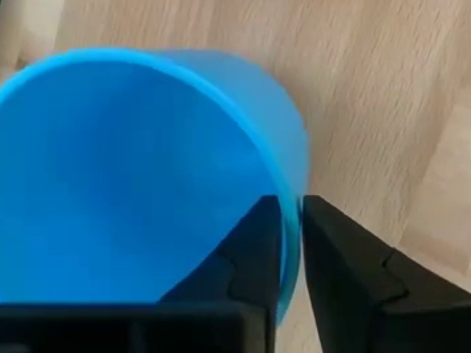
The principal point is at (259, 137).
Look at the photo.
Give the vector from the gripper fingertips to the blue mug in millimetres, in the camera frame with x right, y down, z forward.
[-68, 0, 29]
